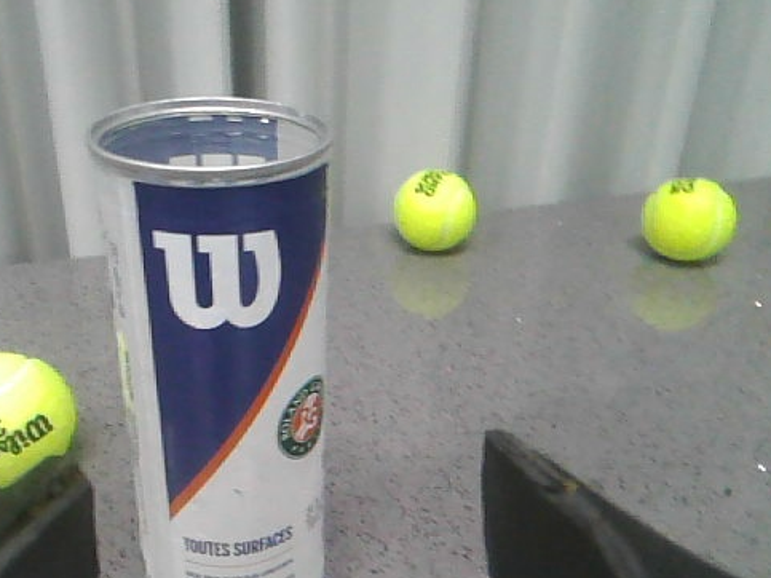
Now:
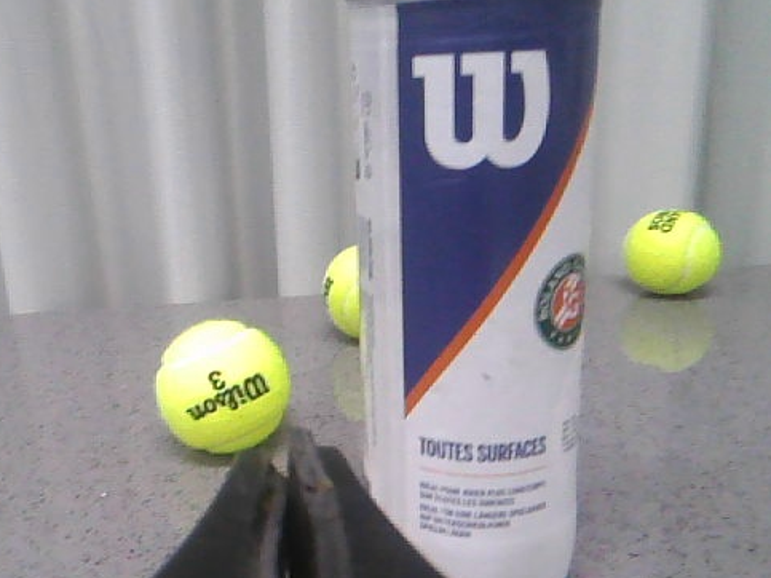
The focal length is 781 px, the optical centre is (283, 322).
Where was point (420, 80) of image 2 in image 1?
[161, 251]
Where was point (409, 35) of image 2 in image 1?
[147, 212]
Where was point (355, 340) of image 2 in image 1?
hidden
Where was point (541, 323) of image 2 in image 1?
[284, 442]
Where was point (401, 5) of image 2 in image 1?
[137, 183]
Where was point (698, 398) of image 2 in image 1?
[444, 383]
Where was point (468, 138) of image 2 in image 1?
[209, 304]
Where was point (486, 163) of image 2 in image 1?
[226, 324]
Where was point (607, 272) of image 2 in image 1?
[384, 220]
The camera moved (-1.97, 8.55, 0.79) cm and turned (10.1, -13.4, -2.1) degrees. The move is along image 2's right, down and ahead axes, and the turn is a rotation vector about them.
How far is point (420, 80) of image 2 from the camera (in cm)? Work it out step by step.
Same point in image 1: (161, 251)
Lens distortion: small
With the camera's turn undone = (161, 251) rotated by (-10.1, 13.4, 2.1) degrees = (345, 389)
Parallax in y = 389 - 80 = 309 px
Pixels from centre = 389 - 322 = 67 px
Depth = (focal length * move down - pixels from centre * move ahead) / parallax = (781 * 8.55 - 67 * 0.79) / 309 = (6677.55 - 52.93) / 309 = 6624.62 / 309 = 21.4 cm
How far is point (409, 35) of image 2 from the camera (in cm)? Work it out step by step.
Same point in image 1: (147, 212)
Lens distortion: small
With the camera's turn undone = (147, 212) rotated by (-10.1, 13.4, 2.1) degrees = (333, 350)
Parallax in y = 350 - 35 = 315 px
Pixels from centre = 350 - 322 = 28 px
Depth = (focal length * move down - pixels from centre * move ahead) / parallax = (781 * 8.55 - 28 * 0.79) / 315 = (6677.55 - 22.12) / 315 = 6655.43 / 315 = 21.1 cm
